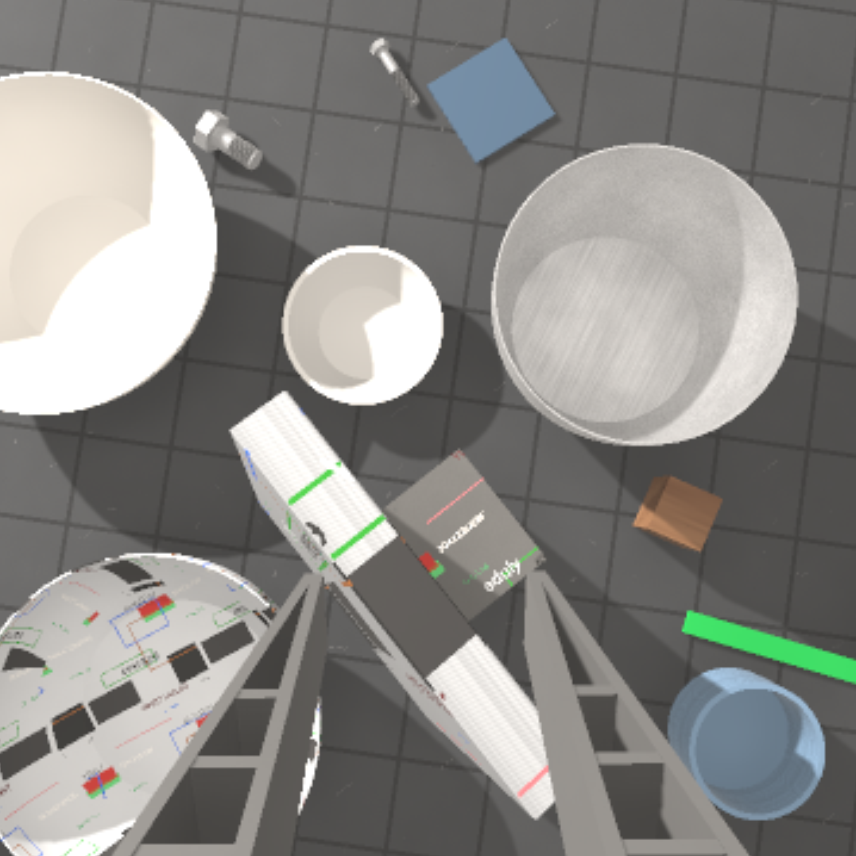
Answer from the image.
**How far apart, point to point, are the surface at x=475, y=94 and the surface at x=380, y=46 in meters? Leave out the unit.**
0.06

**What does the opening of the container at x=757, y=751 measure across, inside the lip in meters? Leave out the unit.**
0.06

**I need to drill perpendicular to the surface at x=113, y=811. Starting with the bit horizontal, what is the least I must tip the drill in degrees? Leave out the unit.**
42

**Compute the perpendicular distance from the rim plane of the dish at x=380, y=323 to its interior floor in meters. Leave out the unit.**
0.02

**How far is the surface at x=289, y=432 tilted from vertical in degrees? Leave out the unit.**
79

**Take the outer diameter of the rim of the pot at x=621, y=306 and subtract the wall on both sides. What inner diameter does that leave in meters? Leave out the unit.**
0.13

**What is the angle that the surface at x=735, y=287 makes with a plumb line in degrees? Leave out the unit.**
14

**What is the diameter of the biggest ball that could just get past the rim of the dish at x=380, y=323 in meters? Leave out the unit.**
0.08

